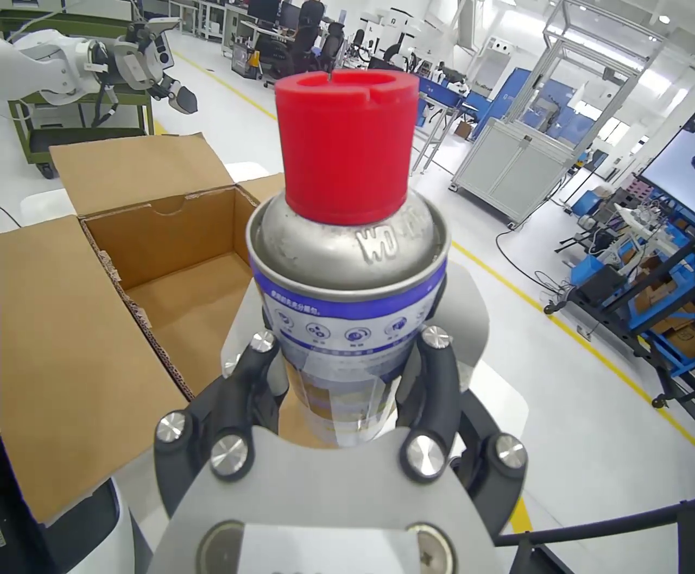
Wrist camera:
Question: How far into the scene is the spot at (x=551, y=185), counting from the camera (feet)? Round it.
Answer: About 9 feet

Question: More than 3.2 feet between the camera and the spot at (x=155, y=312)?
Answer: No

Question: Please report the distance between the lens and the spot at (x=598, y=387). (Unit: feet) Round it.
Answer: About 5 feet

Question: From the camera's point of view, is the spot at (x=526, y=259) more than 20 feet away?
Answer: No

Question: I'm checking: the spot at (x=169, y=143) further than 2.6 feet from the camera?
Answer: No

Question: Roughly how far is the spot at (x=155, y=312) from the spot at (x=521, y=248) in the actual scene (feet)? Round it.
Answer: About 11 feet

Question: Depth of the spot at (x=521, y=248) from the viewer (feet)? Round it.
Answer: About 9 feet

